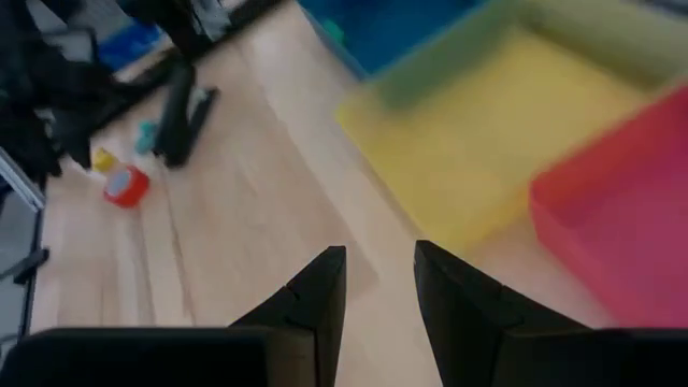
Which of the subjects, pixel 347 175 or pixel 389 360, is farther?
pixel 347 175

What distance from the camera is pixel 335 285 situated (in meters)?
0.077

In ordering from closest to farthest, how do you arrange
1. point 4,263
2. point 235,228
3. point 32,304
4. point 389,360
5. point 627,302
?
1. point 627,302
2. point 389,360
3. point 235,228
4. point 32,304
5. point 4,263

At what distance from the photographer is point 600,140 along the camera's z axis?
24.5cm

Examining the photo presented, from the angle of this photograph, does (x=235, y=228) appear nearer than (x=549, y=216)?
No

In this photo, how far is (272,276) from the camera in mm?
358

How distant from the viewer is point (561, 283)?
0.259 meters

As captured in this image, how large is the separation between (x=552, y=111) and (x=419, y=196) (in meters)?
0.152

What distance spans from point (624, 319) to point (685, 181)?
12.3cm

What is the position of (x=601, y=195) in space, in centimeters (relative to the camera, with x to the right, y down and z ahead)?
(20.9, 0.0, 28.0)

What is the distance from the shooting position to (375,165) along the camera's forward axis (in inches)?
15.03

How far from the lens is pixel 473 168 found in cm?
33.6

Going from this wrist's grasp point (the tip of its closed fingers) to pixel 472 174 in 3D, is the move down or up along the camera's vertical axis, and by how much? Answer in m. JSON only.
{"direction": "up", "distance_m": 0.039}

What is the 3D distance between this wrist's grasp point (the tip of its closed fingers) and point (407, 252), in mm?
216

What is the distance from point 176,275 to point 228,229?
0.080 meters

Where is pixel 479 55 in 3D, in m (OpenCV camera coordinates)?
(0.156, -0.162, 0.398)

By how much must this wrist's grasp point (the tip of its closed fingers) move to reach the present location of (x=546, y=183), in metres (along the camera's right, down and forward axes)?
(0.139, -0.028, 0.147)

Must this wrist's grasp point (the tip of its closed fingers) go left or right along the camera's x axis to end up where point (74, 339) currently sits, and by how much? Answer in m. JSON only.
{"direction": "left", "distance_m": 0.038}

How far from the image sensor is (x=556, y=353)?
0.044 m

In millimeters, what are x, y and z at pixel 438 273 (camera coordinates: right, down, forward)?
(22, 19, 83)

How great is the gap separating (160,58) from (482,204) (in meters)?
0.682

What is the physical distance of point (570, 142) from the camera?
31.2 cm

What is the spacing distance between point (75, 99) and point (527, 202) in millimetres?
513

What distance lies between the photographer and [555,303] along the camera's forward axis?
0.254 meters

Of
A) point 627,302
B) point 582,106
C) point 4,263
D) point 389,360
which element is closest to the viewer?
point 627,302

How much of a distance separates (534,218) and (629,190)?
8.8 centimetres
